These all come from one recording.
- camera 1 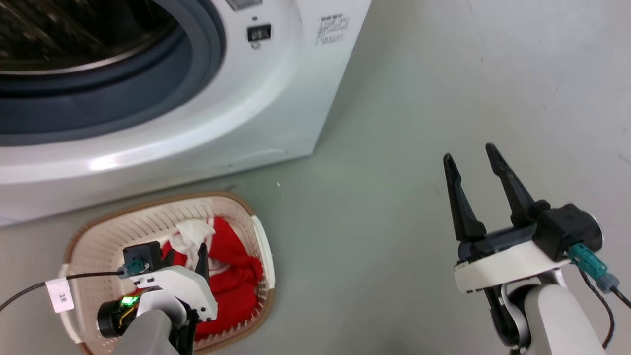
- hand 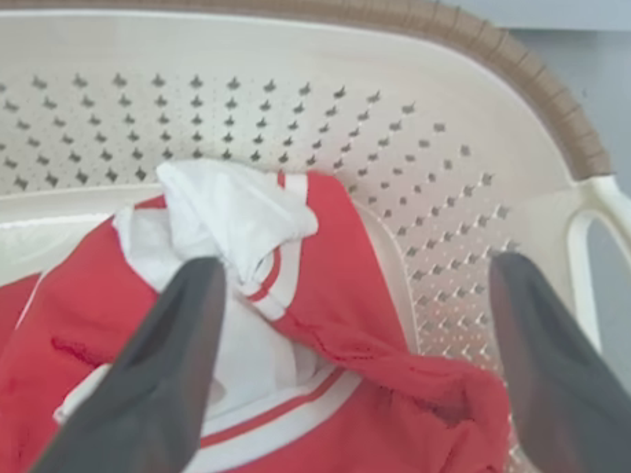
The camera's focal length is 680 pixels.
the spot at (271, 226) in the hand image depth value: 29.3 centimetres.
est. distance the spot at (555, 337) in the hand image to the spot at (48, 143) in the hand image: 24.2 centimetres.
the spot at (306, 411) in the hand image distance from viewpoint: 25.5 centimetres.
